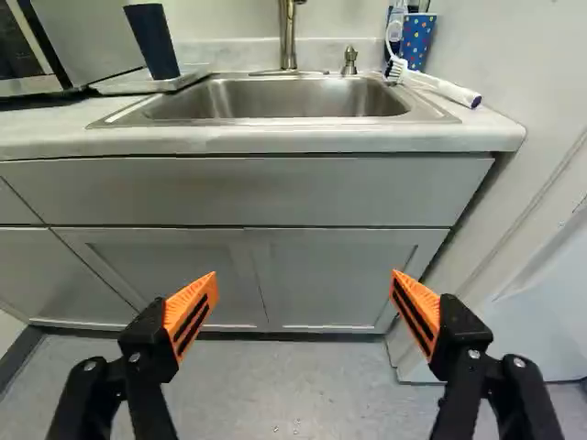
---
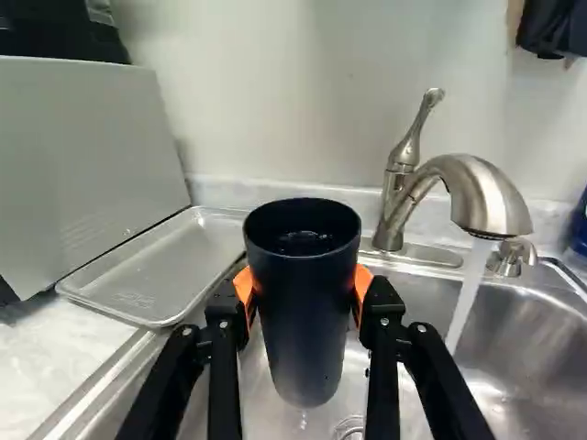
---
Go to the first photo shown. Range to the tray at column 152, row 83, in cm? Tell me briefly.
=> Depth: 50.9 cm.
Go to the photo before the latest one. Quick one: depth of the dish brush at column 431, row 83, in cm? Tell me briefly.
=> 48.5 cm.
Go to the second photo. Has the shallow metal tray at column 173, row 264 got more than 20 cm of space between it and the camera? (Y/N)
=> Y
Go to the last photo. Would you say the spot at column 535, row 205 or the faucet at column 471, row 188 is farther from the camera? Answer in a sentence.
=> The spot at column 535, row 205 is deeper.
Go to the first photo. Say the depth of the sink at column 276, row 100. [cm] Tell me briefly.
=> Maybe 70.7 cm.
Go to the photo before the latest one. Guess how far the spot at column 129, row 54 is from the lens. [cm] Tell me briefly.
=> Approximately 58.7 cm.
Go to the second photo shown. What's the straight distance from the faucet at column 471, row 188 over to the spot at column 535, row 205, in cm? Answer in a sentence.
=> I get 36.8 cm.
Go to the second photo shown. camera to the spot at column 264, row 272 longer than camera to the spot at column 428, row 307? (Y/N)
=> N
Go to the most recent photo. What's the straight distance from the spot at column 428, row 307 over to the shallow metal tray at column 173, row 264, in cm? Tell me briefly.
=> 47.3 cm
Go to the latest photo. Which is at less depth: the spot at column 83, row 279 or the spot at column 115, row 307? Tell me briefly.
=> Closer: the spot at column 115, row 307
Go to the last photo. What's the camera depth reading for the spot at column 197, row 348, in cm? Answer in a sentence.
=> I'd say 11.4 cm.
